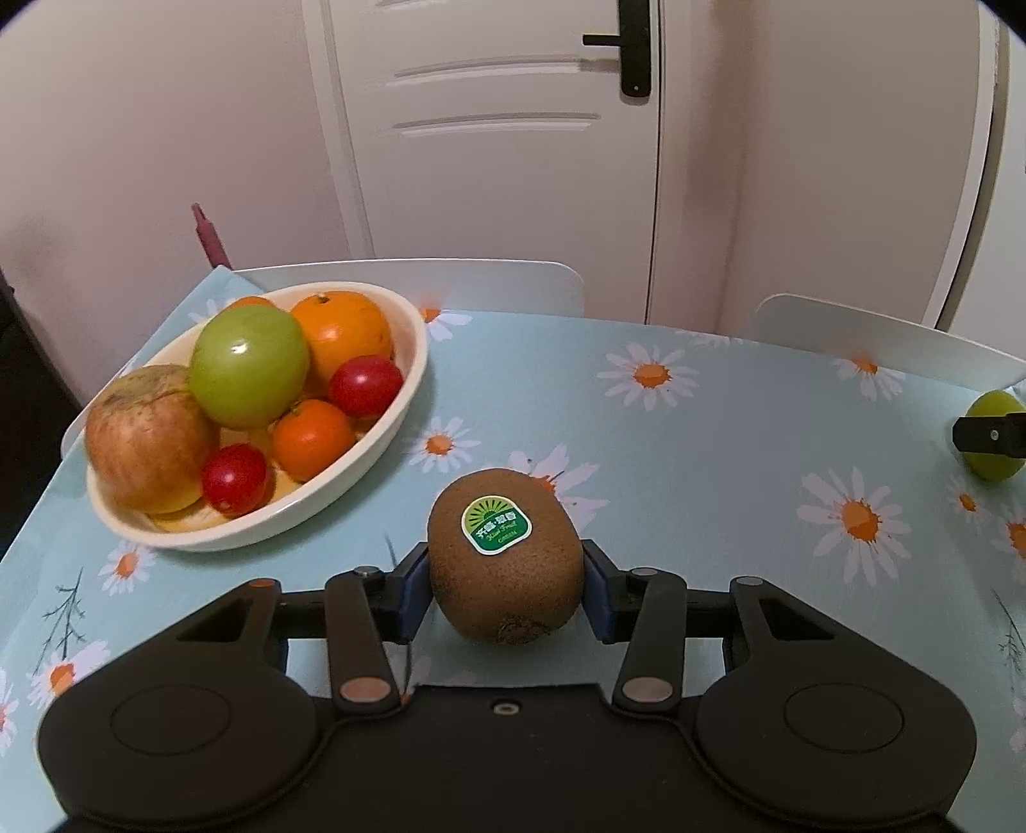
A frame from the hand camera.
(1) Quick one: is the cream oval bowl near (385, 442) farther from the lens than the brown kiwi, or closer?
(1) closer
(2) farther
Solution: 2
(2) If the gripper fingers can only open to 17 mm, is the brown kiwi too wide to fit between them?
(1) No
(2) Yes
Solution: 2
